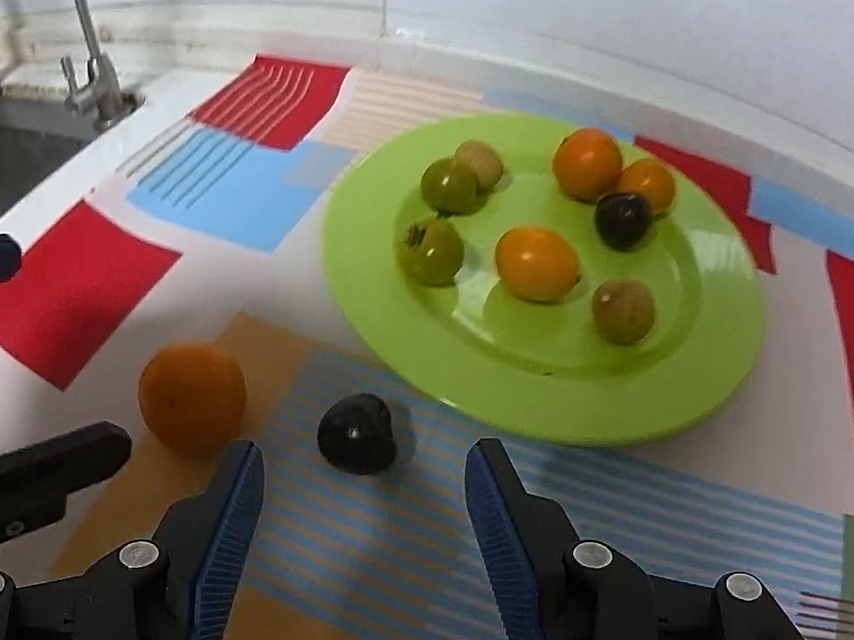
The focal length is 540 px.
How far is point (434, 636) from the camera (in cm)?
14.4
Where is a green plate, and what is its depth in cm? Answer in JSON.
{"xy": [687, 369], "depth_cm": 18.8}
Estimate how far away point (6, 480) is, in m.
0.10
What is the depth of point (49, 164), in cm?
37.5
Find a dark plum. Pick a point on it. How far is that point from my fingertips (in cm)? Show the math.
Where the fingertips would meet: at (368, 455), depth ≈ 12.9 cm
Dark plum: at (358, 432), depth ≈ 17.2 cm
Forward = object depth - fingertip depth = 17.2 - 12.9 = 4.3 cm
Right of the fingertips ≈ -0.3 cm
Down from the fingertips ≈ 0.4 cm
Total distance = sqrt(forward^2 + right^2 + down^2) = sqrt(4.3^2 + (-0.3)^2 + 0.4^2) = 4.3 cm
